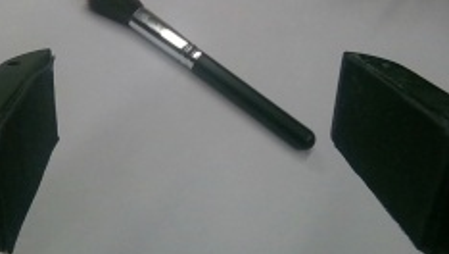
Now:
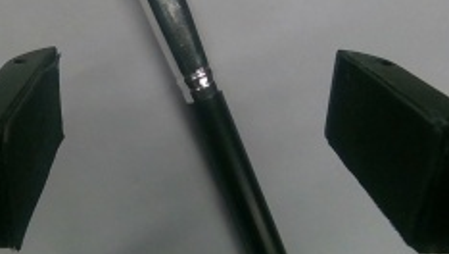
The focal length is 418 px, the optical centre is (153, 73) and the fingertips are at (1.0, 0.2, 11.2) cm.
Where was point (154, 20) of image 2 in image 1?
[155, 39]
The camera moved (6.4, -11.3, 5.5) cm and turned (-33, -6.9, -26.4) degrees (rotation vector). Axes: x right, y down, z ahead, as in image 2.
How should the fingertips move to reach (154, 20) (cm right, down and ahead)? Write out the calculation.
In image 1: (155, 39)
Lens distortion: small
Without the rotation = (155, 39) rotated by (33, 6.9, 26.4) degrees = (297, -221)
Shift in y = -221 - 20 = -241 px
Pixels from centre = -221 - 73 = -294 px
Depth = (focal length * move down - pixels from centre * move ahead) / shift = (418 * (-11.3) - (-294) * 5.5) / (-241) = (-4723.4 - (-1617)) / (-241) = -3106.4 / (-241) = 12.9 cm
Right of the camera = (x - centre x) * depth / focal length = (154 - 153) * 12.9 / 418 = 0.0 cm
Down from the camera = (y - centre y) * depth / focal length = (20 - 73) * 12.9 / 418 = -1.6 cm
Offset = (right, down, depth) - fingertips = (0.0, -1.6, 12.9) - (1.0, 0.2, 11.2) = (-1.0, -1.8, 1.7) cm
Between the fingers? no
